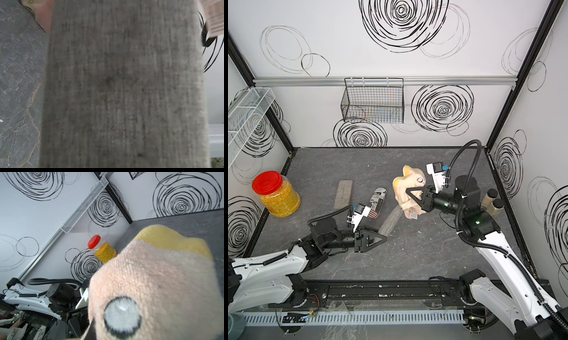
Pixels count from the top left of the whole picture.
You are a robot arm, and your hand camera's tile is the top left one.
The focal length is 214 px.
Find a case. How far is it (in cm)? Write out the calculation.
Position in the image: (126, 112)
Edge pixels: (42, 116), (206, 116)
Apparent size = 206 - 42 = 164 px
Physical size ~ 5.2 cm
Depth = focal length * physical size / apparent size = 214 * 5.2 / 164 = 6.8 cm
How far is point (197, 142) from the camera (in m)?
0.065
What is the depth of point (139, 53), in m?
0.067
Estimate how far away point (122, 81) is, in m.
0.066
